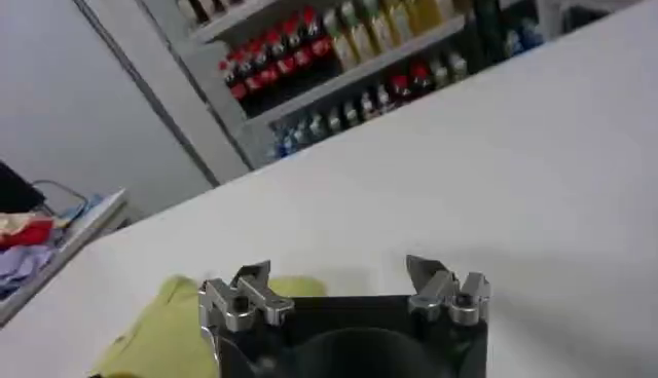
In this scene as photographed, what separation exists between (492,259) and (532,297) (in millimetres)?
42

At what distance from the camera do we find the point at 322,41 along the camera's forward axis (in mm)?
1208

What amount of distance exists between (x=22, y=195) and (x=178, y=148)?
104.8 centimetres

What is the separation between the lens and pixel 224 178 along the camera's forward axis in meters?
2.222

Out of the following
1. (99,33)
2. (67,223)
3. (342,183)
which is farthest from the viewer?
(99,33)

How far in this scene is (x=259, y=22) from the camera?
4.732ft

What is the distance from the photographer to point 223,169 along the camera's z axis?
2186mm

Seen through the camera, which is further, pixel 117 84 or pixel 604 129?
pixel 117 84

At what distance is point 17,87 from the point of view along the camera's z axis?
1.999 m

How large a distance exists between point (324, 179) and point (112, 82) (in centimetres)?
200.2

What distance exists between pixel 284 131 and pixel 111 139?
128.5 centimetres

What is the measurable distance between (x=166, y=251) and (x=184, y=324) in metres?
0.245

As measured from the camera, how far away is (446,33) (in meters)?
1.140

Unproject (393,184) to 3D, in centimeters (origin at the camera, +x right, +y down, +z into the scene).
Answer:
(7.1, -1.3, 40.4)

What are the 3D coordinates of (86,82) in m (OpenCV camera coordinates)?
(-1.422, -0.653, 1.945)

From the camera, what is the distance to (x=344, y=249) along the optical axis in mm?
351

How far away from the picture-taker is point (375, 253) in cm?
32.4

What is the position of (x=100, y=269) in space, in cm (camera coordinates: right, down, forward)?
(-44.0, 14.0, 63.7)

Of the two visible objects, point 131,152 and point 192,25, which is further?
point 131,152

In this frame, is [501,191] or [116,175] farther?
[116,175]

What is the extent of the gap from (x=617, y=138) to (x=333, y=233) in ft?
0.916

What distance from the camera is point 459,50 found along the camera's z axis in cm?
130.0

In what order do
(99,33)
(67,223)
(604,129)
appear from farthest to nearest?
(99,33) → (67,223) → (604,129)
